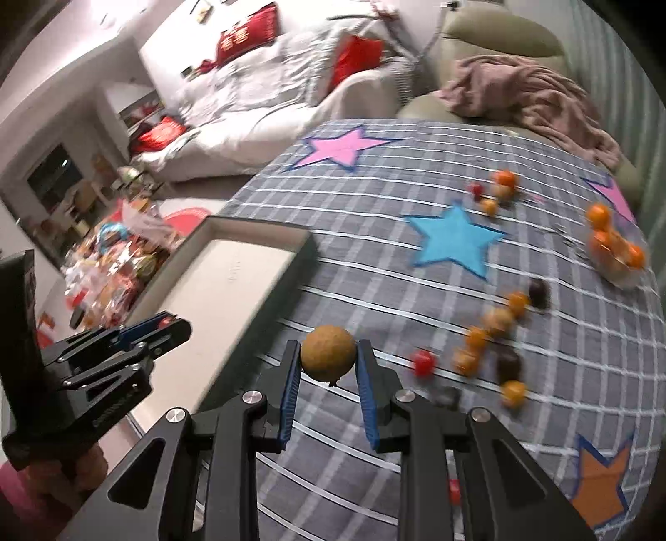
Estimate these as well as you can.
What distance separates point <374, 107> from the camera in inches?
29.8 inches

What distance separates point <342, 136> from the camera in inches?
19.9 inches

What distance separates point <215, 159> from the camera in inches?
56.0 inches

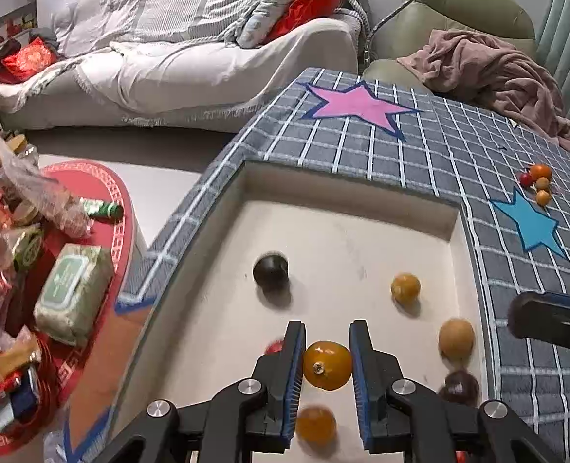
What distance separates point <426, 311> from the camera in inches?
7.8 inches

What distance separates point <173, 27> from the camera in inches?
52.0 inches

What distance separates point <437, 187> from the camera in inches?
12.3 inches

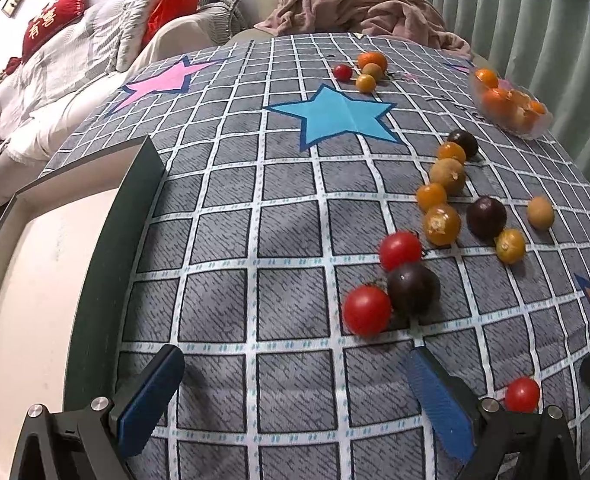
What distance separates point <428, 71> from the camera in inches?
12.8 inches

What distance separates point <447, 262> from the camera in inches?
5.2 inches

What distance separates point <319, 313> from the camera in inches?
4.7 inches

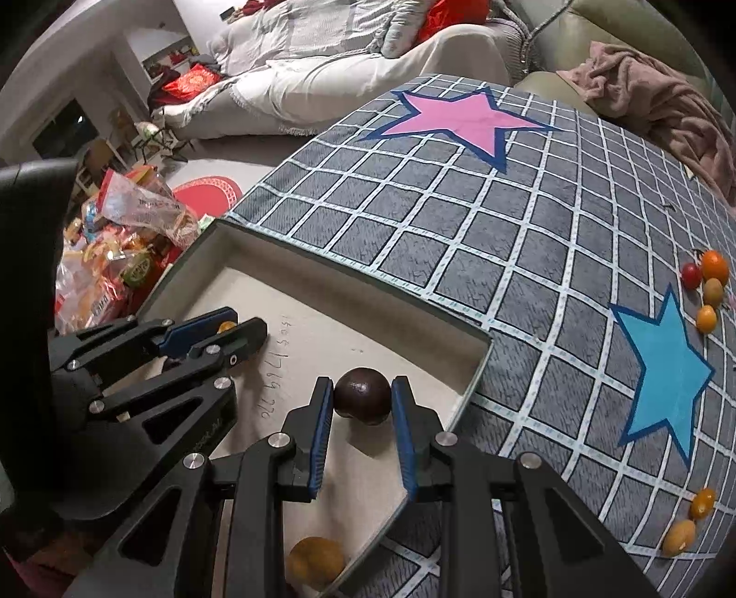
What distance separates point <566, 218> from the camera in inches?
6.8 inches

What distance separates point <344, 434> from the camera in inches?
5.0 inches

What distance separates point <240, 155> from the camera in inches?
60.3 inches

